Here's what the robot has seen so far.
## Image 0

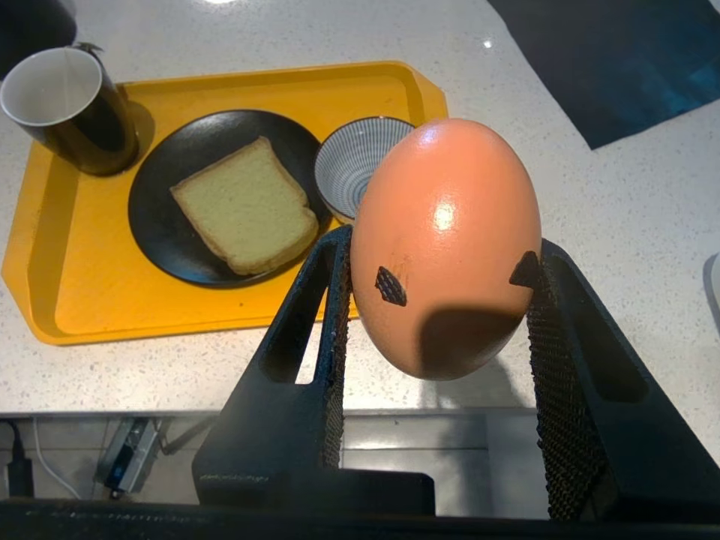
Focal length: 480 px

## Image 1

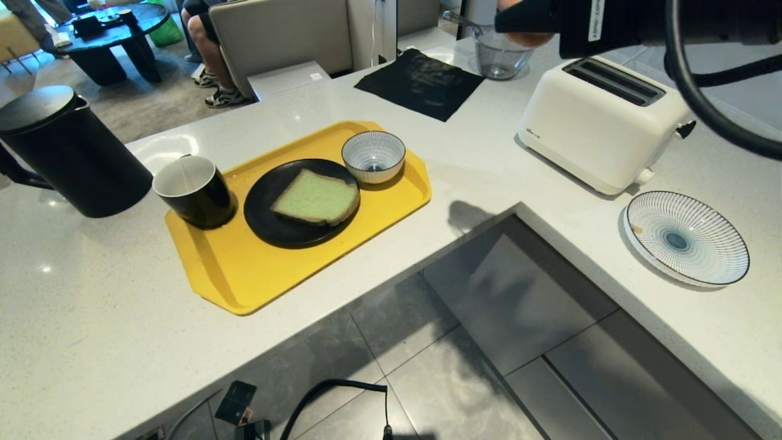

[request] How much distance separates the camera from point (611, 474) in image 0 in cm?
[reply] About 6.2cm
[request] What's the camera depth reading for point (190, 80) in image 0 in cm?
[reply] About 56.4cm
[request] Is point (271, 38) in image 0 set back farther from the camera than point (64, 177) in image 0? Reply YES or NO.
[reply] YES
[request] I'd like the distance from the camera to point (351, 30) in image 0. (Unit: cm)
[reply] About 60.4cm
